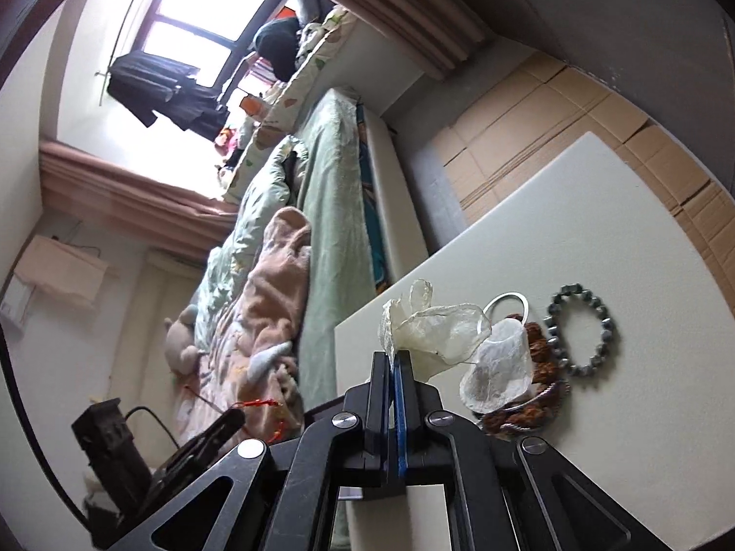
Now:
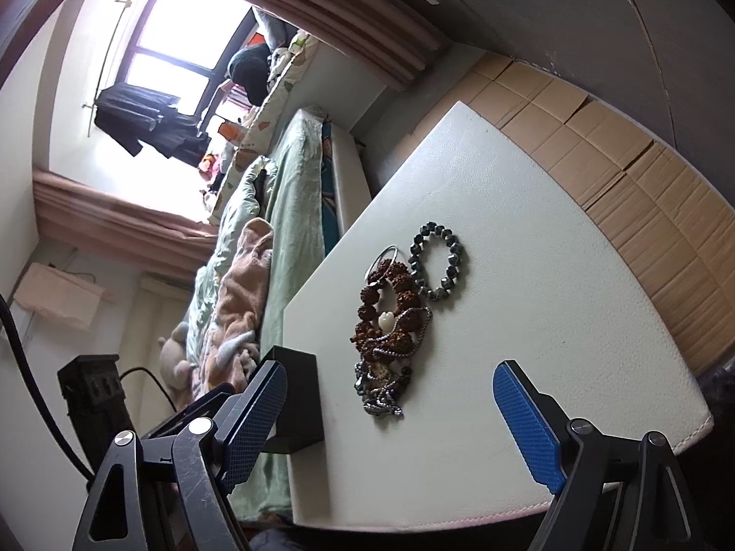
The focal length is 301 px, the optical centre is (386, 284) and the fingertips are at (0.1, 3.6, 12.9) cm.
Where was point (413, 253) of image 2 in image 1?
[551, 315]
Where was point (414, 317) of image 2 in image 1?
[555, 392]
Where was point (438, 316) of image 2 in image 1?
[580, 394]
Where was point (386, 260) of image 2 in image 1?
[513, 315]
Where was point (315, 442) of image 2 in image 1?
[395, 495]
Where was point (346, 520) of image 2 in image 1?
out of view
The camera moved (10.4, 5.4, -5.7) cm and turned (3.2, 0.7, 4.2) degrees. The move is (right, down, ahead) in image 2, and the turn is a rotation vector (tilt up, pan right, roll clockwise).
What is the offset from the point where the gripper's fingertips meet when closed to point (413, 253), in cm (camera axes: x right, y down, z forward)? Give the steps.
In image 1: (551, 315)
Lens distortion: too large to triangulate
Depth ≈ 26.7 cm
Right of the camera = (x - centre x) × depth / focal length = (413 - 386) × 26.7 / 301 = 2.4 cm
Down from the camera = (y - centre y) × depth / focal length = (253 - 284) × 26.7 / 301 = -2.7 cm
From the fingertips = (right, down, depth) - fingertips = (2.4, -2.7, 26.7) - (0.1, 3.6, 12.9) = (2.3, -6.3, 13.8) cm
Would the fingertips close on that exact spot? no
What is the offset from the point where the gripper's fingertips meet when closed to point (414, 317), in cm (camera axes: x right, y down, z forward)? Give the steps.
In image 1: (555, 392)
Lens distortion: too large to triangulate
Depth ≈ 23.5 cm
Right of the camera = (x - centre x) × depth / focal length = (414 - 386) × 23.5 / 301 = 2.2 cm
Down from the camera = (y - centre y) × depth / focal length = (317 - 284) × 23.5 / 301 = 2.6 cm
From the fingertips = (right, down, depth) - fingertips = (2.2, 2.6, 23.5) - (0.1, 3.6, 12.9) = (2.1, -1.0, 10.6) cm
Would the fingertips close on that exact spot? no
